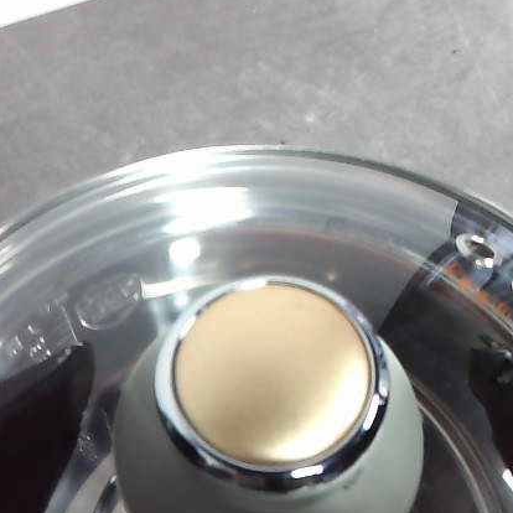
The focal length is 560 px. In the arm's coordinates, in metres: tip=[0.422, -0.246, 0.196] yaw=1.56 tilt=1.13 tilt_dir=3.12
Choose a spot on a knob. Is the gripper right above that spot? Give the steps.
Knob: at (271, 372)
Where the gripper would land: (284, 356)
Gap right in the image ≈ -0.003 m
Gap up in the image ≈ -0.014 m
Image right, in the arm's axes = (cos(yaw), sin(yaw)) = (cos(1.56), sin(1.56)) = (0.011, 1.000)
Image up, in the arm's axes = (-sin(yaw), cos(yaw)) = (-1.000, 0.011)
Move = gap right × image right + gap up × image up = -0.003 × (0.011, 1.000) + (-0.014) × (-1.000, 0.011) = (0.014, -0.003) m
Goal = tip + move = (0.422, -0.246) + (0.014, -0.003) = (0.436, -0.249) m
Distance to move = √(0.014² + (-0.003)²) = 0.014 m
Lined up (within 0.02 m)? 0.014 < 0.02, so yes
